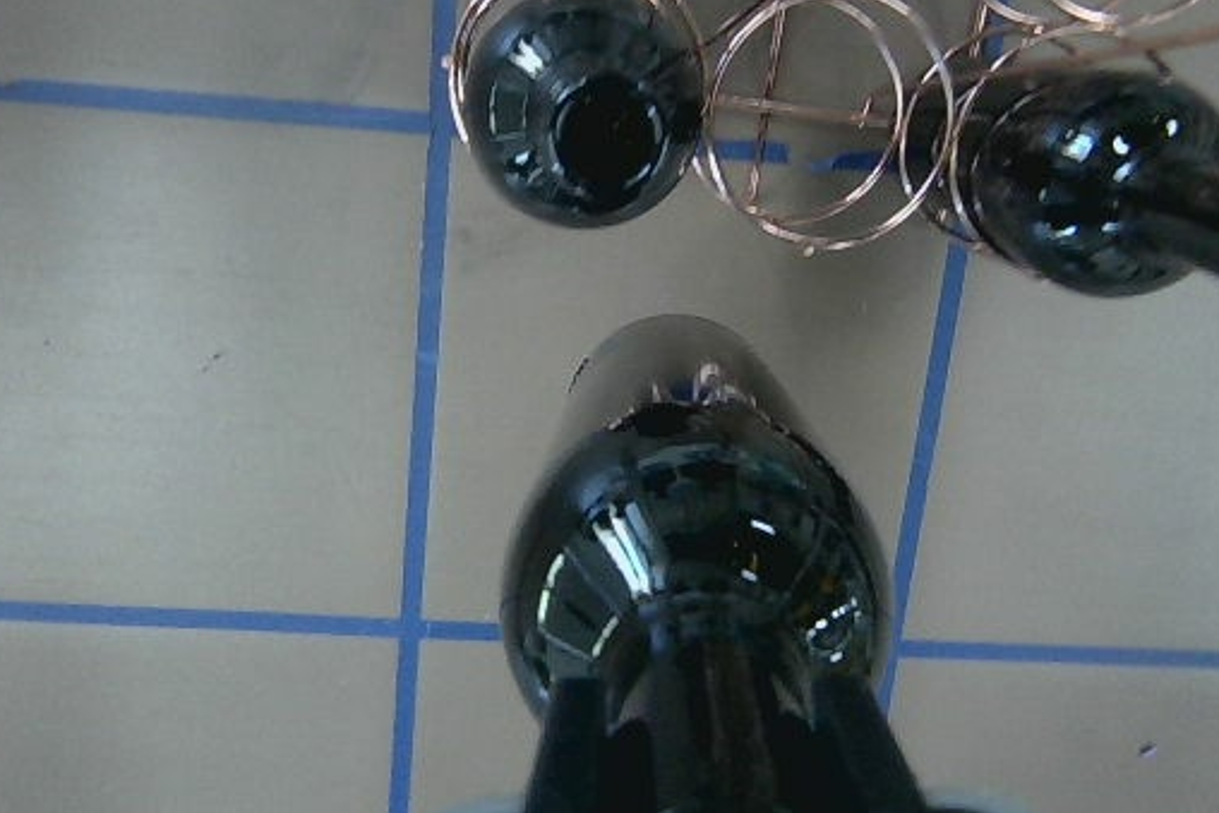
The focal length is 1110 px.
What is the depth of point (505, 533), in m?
0.52
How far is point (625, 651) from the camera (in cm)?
17.0
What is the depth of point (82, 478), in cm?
50.3
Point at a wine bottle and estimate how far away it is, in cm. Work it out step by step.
Pixel: (1102, 181)
Edges: (1125, 292), (1205, 100)
Apparent size = √((1205 - 1125)² + (292 - 100)²) = 208 px
Physical size ≈ 6.2 cm
Distance from the camera = focal length × physical size / apparent size = 1110 × 6.2 / 208 = 33.1 cm
